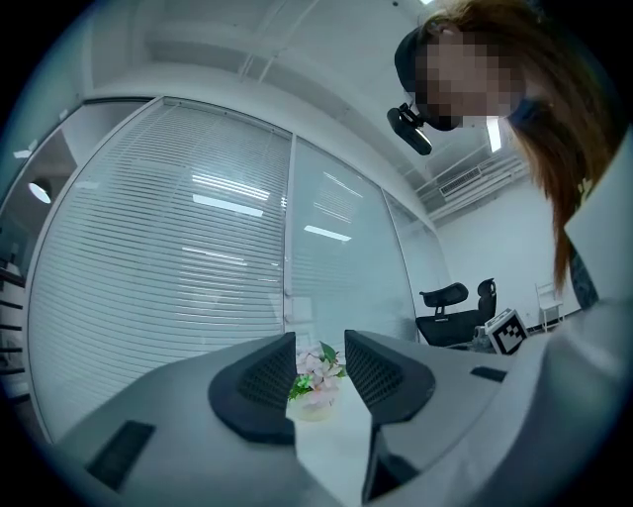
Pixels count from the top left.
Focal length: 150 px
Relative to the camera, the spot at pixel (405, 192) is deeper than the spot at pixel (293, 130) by 1197 mm.
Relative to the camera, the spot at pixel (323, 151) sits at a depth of 1147 mm.
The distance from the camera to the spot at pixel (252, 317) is 462 mm.
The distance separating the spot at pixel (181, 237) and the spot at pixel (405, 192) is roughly 2813 mm.
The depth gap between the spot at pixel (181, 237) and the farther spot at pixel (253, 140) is 360 mm.
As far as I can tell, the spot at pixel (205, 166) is 535 mm from the camera.
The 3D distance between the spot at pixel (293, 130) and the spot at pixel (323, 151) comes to 314 mm.
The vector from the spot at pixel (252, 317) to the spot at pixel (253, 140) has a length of 1015 mm.
